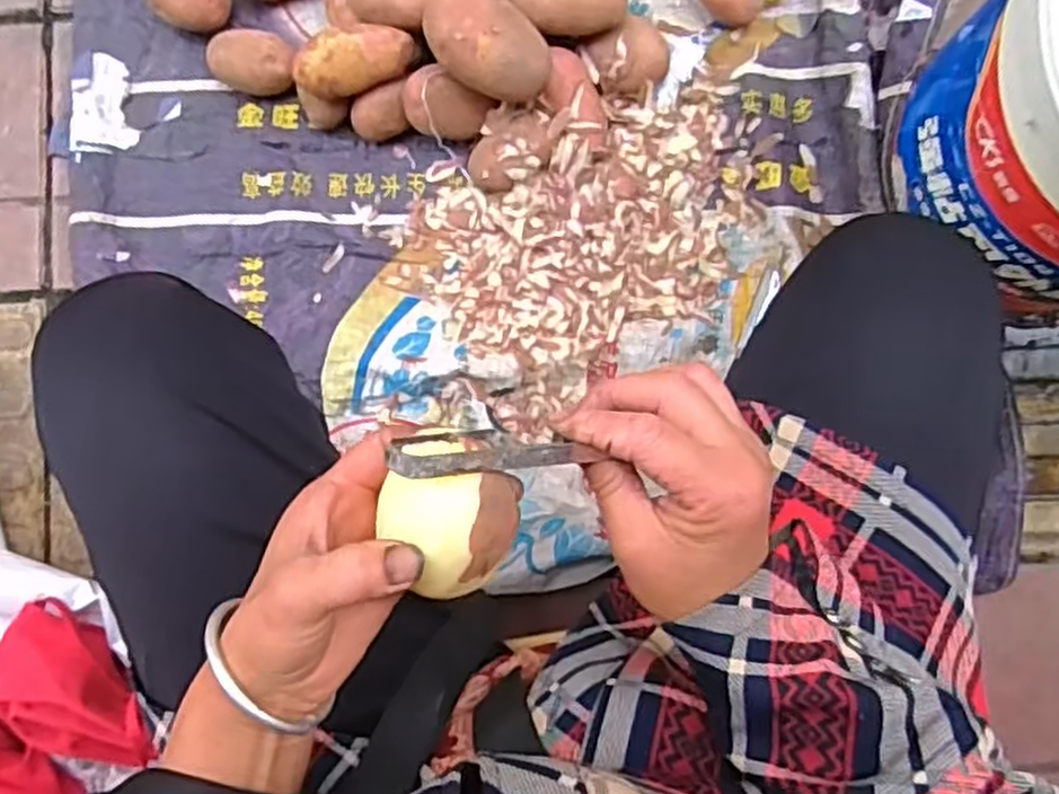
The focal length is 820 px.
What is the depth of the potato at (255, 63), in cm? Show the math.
Endpoints: (205, 57), (294, 57)
Actual size ≈ 9.2 cm
Apparent size = 294 − 205 = 89 px
Depth = focal length × actual size ÷ apparent size = 820 × 9.2 ÷ 89 = 84.8 cm
